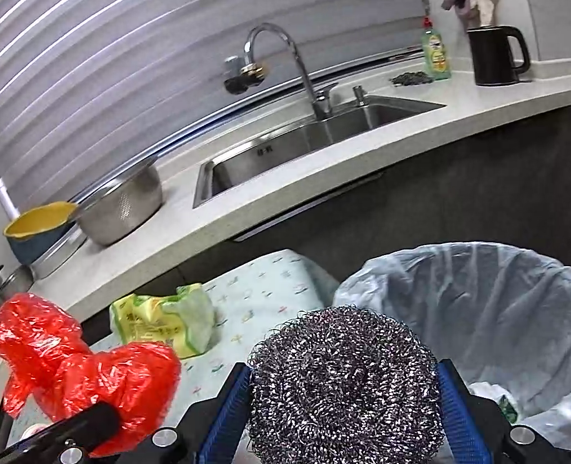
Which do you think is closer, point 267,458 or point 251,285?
point 267,458

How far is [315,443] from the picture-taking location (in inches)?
3.74

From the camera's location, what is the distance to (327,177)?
0.565 meters

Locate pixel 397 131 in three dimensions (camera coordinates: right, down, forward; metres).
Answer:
(0.201, -0.193, 0.601)

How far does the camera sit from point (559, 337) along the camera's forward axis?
270 millimetres

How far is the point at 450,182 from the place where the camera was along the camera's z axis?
24.66 inches

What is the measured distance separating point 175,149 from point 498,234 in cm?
97.4

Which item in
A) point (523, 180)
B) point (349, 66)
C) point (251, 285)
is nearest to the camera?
point (251, 285)

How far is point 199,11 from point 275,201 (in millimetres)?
805

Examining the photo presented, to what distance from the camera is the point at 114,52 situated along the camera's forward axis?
906mm

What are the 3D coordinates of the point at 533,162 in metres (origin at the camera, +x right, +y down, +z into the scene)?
(0.566, -0.188, 0.647)

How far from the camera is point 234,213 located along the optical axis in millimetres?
557

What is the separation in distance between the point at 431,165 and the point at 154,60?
892 mm

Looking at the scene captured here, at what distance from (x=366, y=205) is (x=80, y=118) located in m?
0.970

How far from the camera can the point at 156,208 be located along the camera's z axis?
775 millimetres

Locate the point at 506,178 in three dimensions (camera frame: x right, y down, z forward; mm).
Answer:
(481, -138, 650)

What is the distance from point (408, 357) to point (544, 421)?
15.6 centimetres

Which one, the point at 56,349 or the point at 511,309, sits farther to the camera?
the point at 511,309

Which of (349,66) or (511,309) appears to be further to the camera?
(349,66)

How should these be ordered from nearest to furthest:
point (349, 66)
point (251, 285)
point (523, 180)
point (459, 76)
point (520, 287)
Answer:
point (520, 287), point (251, 285), point (523, 180), point (459, 76), point (349, 66)

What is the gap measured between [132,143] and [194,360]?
893 millimetres

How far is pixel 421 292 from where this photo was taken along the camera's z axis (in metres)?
0.375

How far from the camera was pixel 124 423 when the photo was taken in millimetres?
142
